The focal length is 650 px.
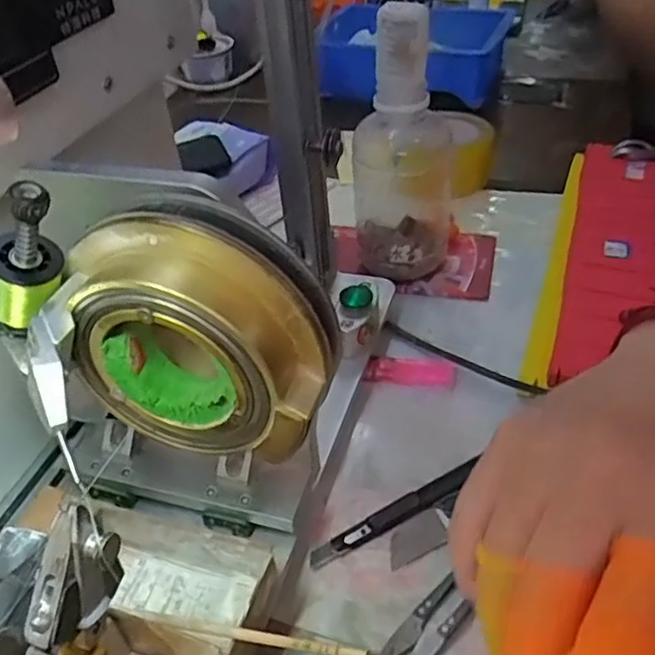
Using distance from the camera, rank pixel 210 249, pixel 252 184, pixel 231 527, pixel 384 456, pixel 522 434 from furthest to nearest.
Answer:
pixel 252 184 > pixel 384 456 > pixel 231 527 > pixel 210 249 > pixel 522 434

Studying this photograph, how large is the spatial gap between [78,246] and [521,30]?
0.823m

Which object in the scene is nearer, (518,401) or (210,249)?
(210,249)

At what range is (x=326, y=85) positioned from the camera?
0.808 m

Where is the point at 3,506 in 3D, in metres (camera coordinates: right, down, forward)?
(-0.182, 0.101, 0.364)

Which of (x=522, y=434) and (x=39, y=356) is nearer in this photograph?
(x=522, y=434)

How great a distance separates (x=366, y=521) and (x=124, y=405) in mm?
154

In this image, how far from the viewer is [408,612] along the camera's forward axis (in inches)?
13.00

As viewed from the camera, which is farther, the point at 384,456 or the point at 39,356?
the point at 384,456

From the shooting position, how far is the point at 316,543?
0.360 metres

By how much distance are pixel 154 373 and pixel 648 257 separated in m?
0.386

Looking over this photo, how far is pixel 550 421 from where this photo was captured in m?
0.187

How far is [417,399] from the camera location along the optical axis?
17.32 inches

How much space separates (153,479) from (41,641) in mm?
147

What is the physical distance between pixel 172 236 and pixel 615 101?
2.261ft

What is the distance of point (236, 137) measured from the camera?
2.208ft

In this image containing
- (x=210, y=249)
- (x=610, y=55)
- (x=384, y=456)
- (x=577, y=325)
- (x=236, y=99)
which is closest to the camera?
(x=210, y=249)

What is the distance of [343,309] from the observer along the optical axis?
1.444ft

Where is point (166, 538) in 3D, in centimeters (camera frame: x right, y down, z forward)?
(-8.0, 10.4, 32.0)

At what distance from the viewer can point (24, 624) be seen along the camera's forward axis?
8.11 inches

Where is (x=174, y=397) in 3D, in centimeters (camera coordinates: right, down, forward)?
(-6.6, 3.0, 27.9)

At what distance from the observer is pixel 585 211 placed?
530 mm

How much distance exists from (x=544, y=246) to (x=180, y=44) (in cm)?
33.0
